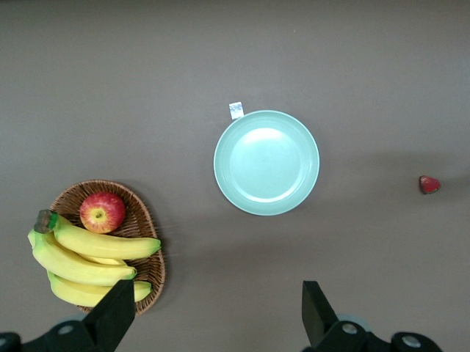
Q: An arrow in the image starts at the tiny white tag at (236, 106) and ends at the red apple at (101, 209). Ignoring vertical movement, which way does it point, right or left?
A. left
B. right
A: A
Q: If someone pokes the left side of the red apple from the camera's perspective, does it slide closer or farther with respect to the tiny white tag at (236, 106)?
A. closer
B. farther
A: A
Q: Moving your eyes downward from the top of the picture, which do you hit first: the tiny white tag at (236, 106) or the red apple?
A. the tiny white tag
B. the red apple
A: A
